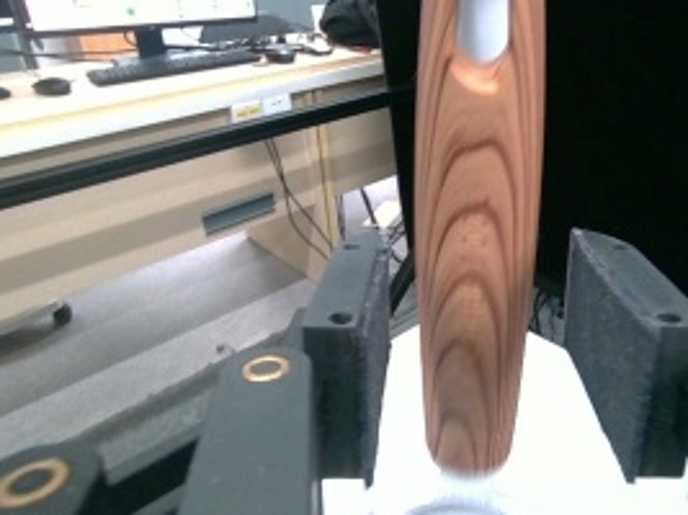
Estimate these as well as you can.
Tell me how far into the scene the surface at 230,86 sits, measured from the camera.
1.43 m
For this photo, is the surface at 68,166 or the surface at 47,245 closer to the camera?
the surface at 68,166
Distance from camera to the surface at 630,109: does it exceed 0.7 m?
yes
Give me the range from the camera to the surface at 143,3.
1.58 m
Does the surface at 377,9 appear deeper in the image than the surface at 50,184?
yes
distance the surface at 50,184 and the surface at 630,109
1.05 m
